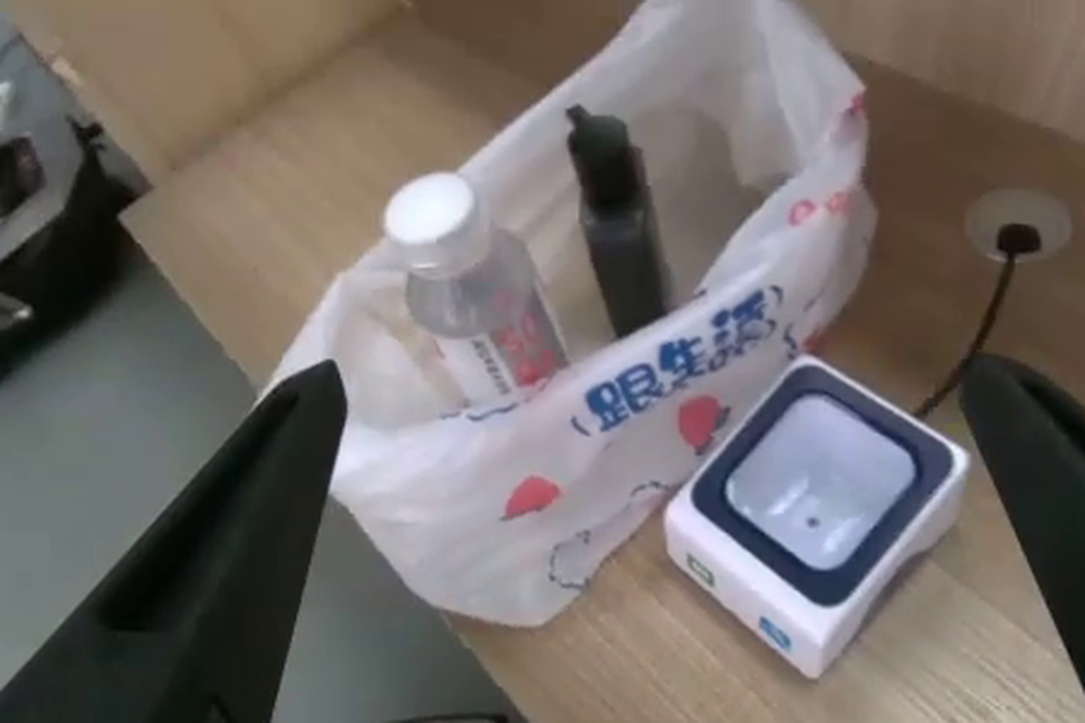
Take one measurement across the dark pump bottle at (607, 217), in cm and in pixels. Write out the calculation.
Actual span ≈ 3.8 cm
Endpoints: (582, 224), (652, 207)
Span in pixels = √((652 - 582)² + (224 - 207)²) = 72 px
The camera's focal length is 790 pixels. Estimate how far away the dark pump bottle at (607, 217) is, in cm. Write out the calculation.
Distance from the camera = focal length × actual span / span in pixels = 790 × 3.8 / 72 = 41.7 cm
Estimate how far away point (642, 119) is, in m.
0.447
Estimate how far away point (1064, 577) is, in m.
0.098
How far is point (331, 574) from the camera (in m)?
1.295
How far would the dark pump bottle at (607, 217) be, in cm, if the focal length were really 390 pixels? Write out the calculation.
Distance from the camera = focal length × actual span / span in pixels = 390 × 3.8 / 72 = 20.6 cm
